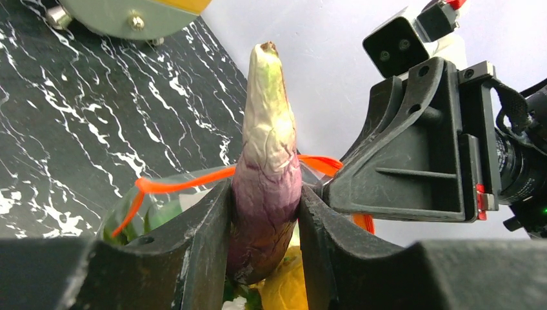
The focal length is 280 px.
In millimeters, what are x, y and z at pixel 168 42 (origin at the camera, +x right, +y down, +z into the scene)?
(-192, -222, 533)

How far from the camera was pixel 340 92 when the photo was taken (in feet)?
2.096

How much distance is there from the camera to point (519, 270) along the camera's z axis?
0.031 m

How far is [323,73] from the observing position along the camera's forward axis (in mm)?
644

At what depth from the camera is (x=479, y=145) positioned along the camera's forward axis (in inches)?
6.44

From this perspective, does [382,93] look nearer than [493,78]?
No

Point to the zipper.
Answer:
(187, 185)

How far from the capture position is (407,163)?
0.519 feet

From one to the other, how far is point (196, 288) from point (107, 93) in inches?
14.84

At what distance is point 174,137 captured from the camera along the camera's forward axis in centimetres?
41.4

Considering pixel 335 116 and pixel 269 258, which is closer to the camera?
pixel 269 258

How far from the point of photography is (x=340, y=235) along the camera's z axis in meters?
0.082

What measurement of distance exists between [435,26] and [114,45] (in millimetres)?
432

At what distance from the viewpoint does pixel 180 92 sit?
0.479 meters

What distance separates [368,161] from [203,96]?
1.405ft

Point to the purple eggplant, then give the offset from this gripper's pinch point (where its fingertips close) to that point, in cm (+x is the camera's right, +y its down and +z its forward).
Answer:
(266, 187), offset (0.1, -0.7, -3.7)

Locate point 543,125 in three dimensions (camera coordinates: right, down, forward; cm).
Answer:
(18.5, -2.2, 18.6)

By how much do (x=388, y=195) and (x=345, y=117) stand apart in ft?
1.730

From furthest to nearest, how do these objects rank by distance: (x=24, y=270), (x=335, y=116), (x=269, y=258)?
(x=335, y=116) > (x=269, y=258) > (x=24, y=270)
